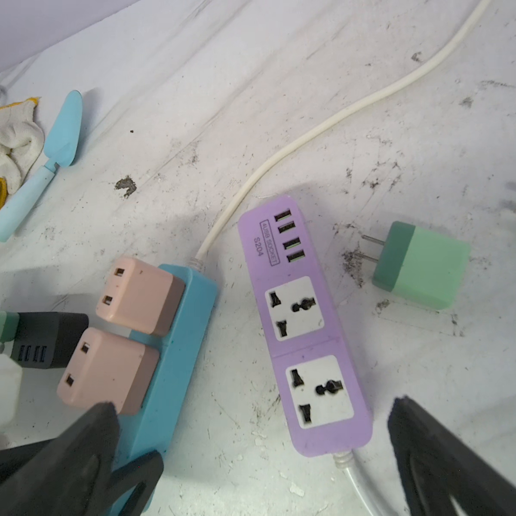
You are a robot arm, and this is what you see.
If columns are counted from the image's right edge, is the purple power strip's column number minus the green plug's negative or positive? Return JSON.
Answer:
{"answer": "positive"}
If the gripper were lined up over the purple power strip but meant to reach the green plug, which way should it shift in the image, left or right? Return JSON.
Answer:
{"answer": "right"}
